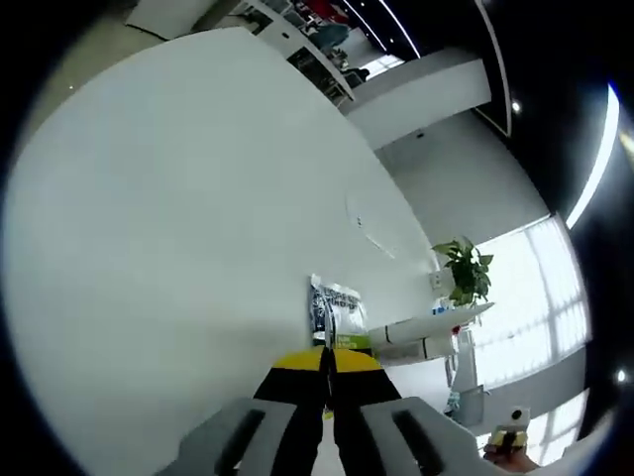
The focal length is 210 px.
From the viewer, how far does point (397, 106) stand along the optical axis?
196.2cm

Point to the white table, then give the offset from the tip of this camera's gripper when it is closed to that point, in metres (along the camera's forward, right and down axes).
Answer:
[178, 248], offset (-0.002, -0.103, -0.053)

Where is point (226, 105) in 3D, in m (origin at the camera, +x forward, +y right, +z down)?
(0.201, -0.131, -0.191)

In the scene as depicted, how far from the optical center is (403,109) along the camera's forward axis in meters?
1.987

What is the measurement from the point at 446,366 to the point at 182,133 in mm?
1192

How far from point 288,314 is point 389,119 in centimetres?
271.2

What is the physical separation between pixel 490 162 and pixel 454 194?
847mm

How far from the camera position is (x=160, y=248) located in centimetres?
11.1

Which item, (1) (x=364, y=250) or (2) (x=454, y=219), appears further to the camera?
(2) (x=454, y=219)

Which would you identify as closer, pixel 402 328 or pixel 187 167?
pixel 187 167

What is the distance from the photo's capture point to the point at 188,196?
13.9cm

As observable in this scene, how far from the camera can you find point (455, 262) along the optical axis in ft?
3.111

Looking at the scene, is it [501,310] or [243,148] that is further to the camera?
[501,310]

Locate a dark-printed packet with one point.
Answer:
(333,309)

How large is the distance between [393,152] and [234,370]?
3.637m

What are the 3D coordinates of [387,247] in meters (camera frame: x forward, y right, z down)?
(0.509, 0.153, -0.011)

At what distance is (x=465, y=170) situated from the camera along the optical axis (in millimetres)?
2304

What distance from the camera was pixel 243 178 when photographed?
0.643 feet

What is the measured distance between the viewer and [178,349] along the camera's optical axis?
0.098 metres
